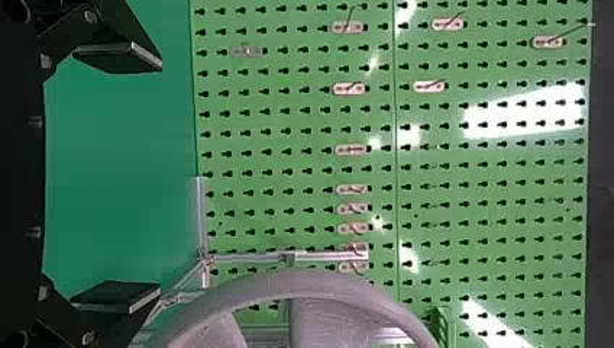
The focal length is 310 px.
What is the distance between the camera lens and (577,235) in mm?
811

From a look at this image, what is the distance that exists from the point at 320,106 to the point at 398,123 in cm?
20.1

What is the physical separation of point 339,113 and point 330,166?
5.18 inches

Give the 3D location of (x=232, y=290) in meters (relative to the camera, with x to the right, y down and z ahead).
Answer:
(-0.057, 0.088, 0.240)

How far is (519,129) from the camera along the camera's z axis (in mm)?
789

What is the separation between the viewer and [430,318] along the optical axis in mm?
816

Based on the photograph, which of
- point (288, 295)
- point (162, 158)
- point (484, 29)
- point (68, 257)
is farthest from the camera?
point (484, 29)

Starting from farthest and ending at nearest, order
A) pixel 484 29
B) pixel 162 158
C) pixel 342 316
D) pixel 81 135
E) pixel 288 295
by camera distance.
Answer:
pixel 484 29 → pixel 162 158 → pixel 81 135 → pixel 342 316 → pixel 288 295

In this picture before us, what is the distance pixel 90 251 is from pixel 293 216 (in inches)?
18.65

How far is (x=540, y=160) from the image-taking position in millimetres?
798

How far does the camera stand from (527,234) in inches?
31.76

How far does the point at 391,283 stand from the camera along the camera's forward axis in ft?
2.664

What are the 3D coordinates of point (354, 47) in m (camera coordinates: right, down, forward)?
(0.118, -0.318, 0.769)

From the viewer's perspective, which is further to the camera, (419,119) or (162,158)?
(419,119)

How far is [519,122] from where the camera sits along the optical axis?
31.06 inches

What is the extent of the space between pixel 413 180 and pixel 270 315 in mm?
506

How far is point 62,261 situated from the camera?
335 millimetres

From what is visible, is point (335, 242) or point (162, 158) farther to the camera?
point (335, 242)

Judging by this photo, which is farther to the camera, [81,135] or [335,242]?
[335,242]

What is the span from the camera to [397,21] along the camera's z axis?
767 mm

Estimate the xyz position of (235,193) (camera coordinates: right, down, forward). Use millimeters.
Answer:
(-178, 43, 786)

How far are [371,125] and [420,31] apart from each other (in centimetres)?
26.2

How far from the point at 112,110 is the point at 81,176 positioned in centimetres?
11.4
